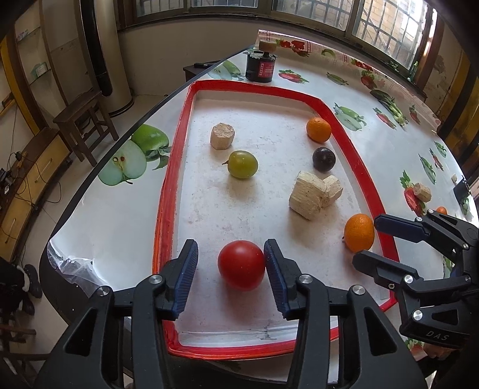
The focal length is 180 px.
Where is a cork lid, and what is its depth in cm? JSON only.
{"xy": [268, 46], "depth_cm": 25.6}
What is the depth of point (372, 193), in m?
0.158
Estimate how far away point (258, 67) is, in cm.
29.1
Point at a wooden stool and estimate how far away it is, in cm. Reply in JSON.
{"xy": [85, 101], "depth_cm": 86.9}
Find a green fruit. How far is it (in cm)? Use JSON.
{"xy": [127, 164], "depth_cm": 17.3}
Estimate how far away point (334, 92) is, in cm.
34.1
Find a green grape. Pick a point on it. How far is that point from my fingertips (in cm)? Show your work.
Where the fingertips would meet: pixel (229, 244), depth ≈ 13.1 cm
Green grape: pixel (242, 162), depth ≈ 15.8 cm
Forward = object depth - fingertip depth = 15.8 - 13.1 = 2.7 cm
Right of the fingertips ≈ 1.1 cm
Down from the fingertips ≈ -6.4 cm
Straight-line distance = √(forward² + right² + down²) = √(2.7² + 1.1² + (-6.4)²) = 7.0 cm
